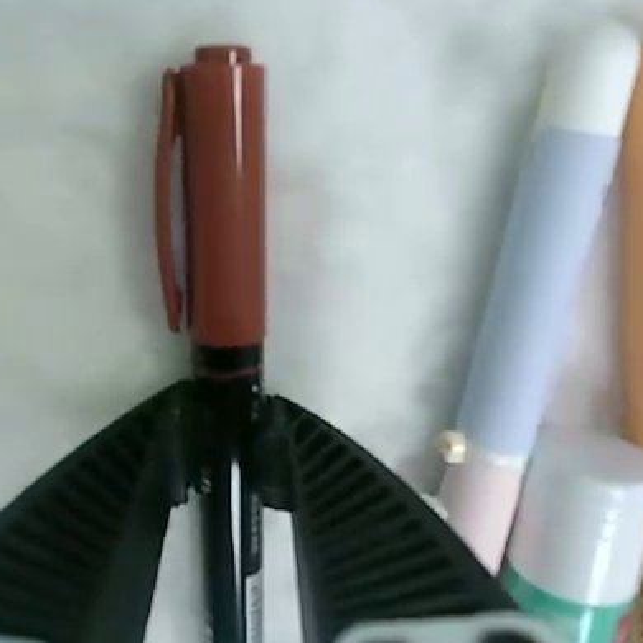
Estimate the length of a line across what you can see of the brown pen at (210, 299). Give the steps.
Physical span ≈ 9.7 cm
Opposite edges: (210, 46), (210, 632)
Span in the image = 632 − 46 = 586 px
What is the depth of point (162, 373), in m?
0.12
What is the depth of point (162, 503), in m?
0.11
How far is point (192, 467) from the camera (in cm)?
12.0
